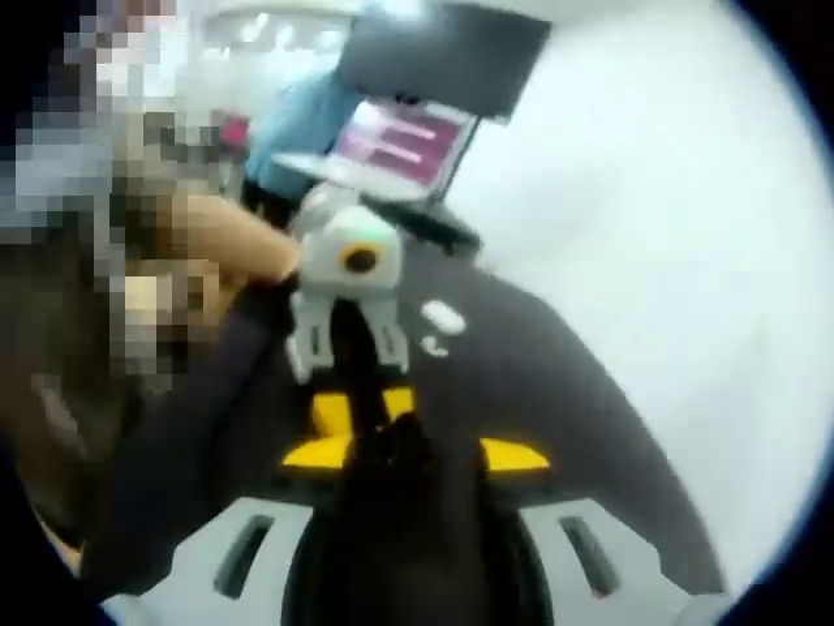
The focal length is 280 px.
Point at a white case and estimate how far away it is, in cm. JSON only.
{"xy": [443, 316], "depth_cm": 37.6}
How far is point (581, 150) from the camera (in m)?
0.771
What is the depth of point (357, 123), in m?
0.728
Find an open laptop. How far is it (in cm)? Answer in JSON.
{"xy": [404, 137], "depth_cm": 69.2}
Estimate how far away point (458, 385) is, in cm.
28.3
